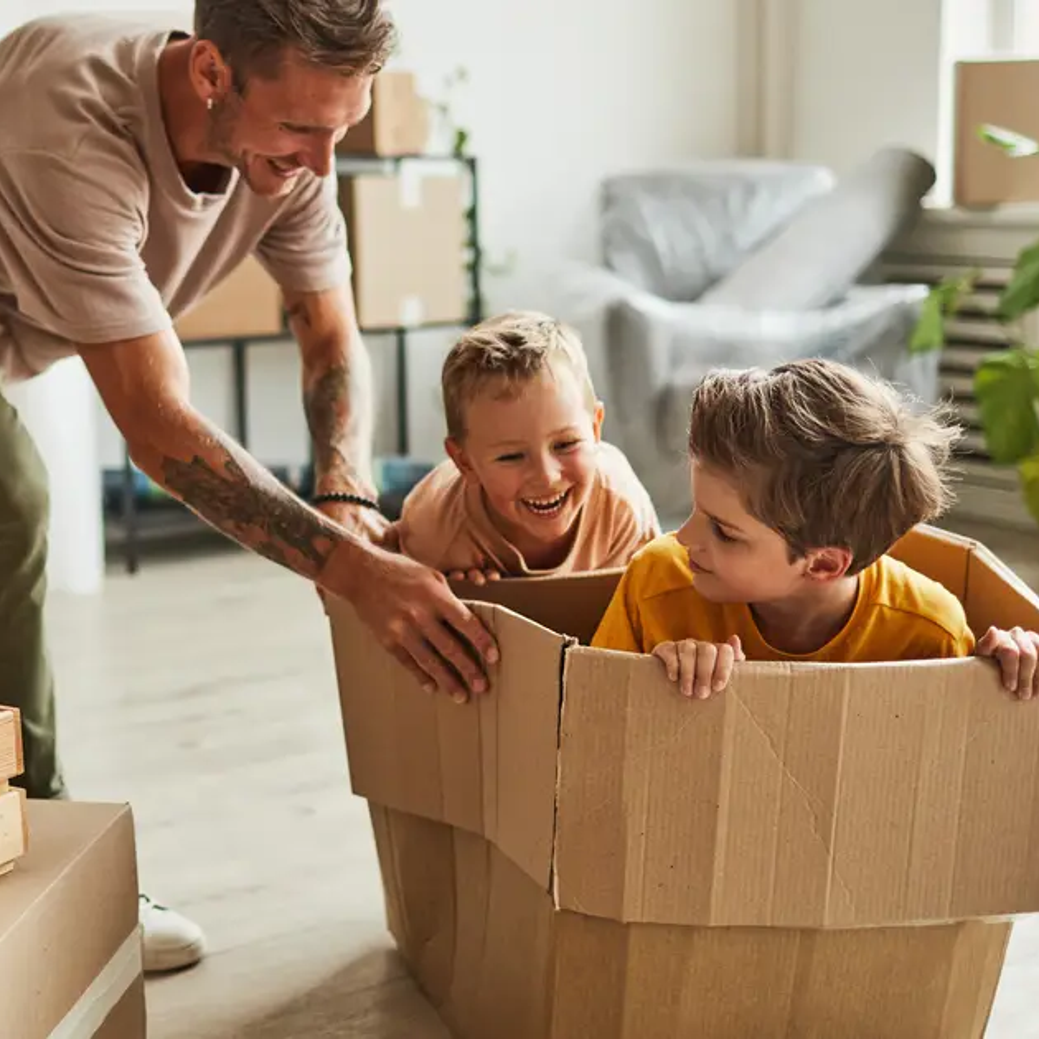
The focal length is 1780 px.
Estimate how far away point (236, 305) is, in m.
4.164
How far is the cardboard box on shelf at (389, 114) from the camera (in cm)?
419.5
